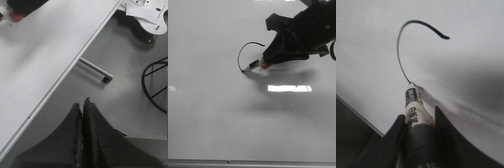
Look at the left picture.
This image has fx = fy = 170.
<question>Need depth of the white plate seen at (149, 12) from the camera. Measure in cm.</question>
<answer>159.2 cm from the camera.</answer>
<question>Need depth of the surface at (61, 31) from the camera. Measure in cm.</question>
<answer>41.6 cm from the camera.</answer>
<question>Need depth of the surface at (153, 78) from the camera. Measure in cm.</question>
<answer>144.2 cm from the camera.</answer>
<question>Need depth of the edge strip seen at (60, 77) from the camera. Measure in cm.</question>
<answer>45.5 cm from the camera.</answer>
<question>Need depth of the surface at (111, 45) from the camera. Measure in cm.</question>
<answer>152.0 cm from the camera.</answer>
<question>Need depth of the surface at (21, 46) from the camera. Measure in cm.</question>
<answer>34.6 cm from the camera.</answer>
